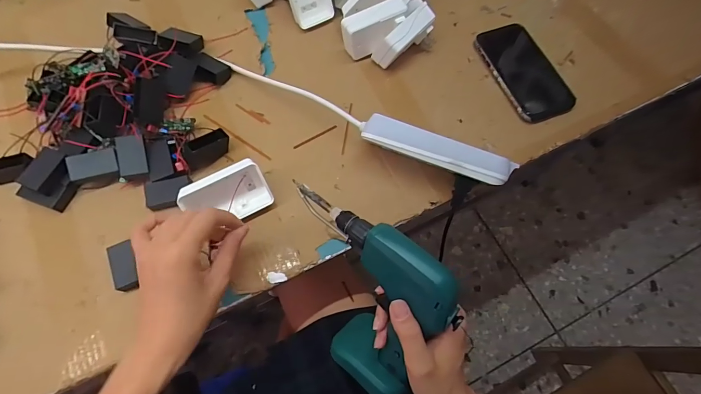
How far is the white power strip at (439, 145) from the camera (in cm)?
40.4
